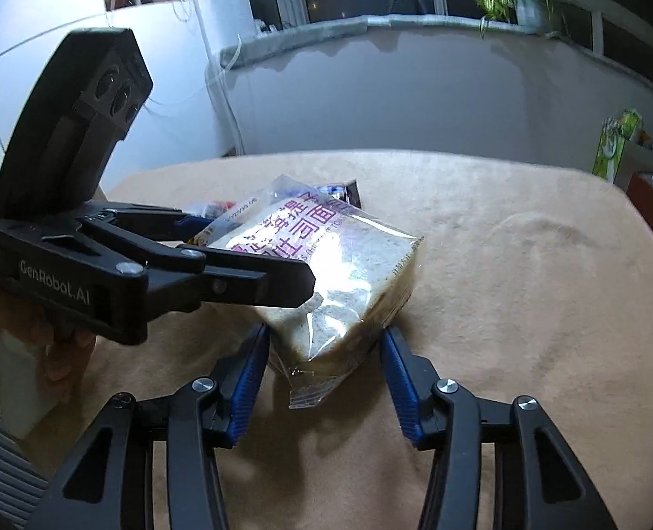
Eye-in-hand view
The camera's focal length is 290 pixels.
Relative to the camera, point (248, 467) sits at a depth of 10.0 centimetres.
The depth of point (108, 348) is 15.6 centimetres.
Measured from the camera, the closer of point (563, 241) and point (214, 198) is point (563, 241).
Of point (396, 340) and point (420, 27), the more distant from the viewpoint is point (420, 27).
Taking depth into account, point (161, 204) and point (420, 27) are 65.2 centimetres apart.
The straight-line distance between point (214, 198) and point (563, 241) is 33.9 centimetres.
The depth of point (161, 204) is 30.8 centimetres.
